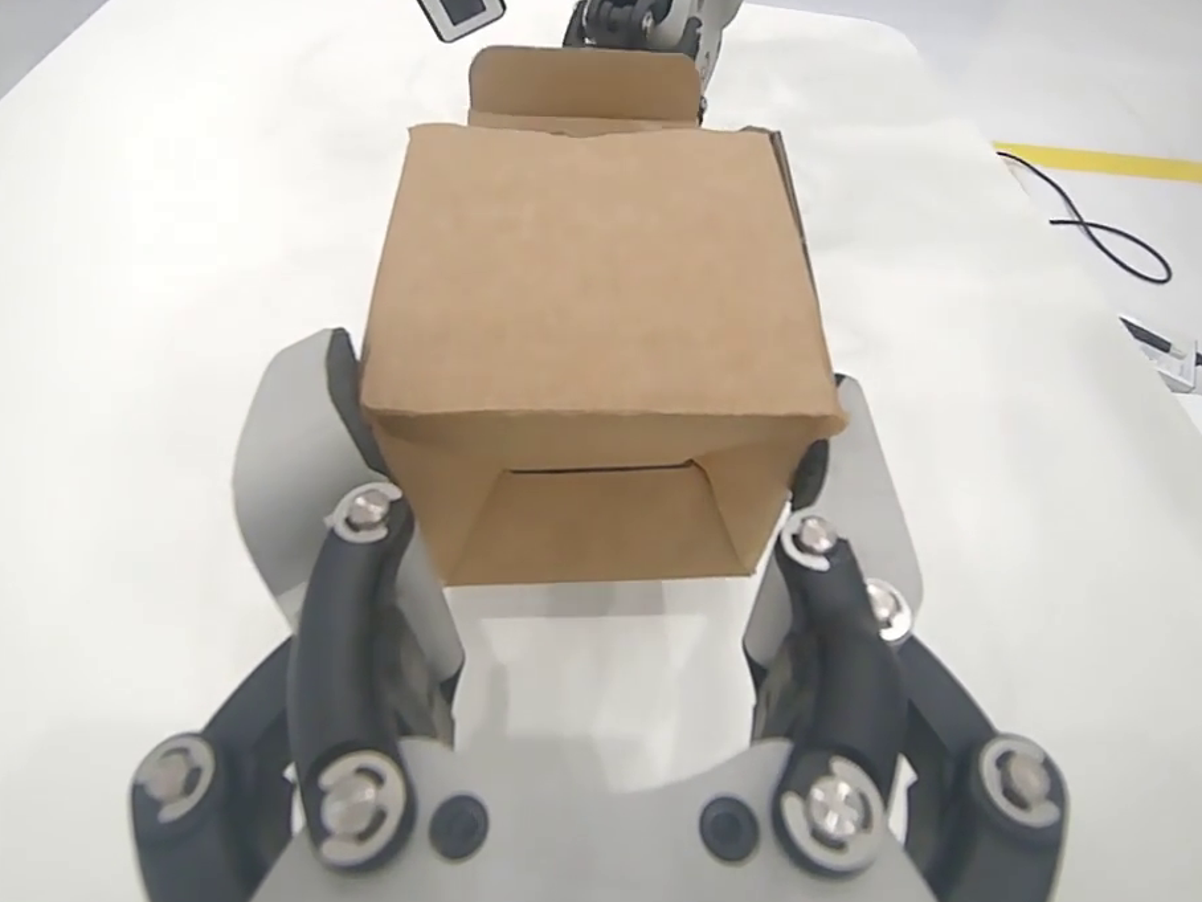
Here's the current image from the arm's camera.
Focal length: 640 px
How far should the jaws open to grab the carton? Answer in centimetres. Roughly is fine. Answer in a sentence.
To fit around the carton, the fingers should spread 8 centimeters.
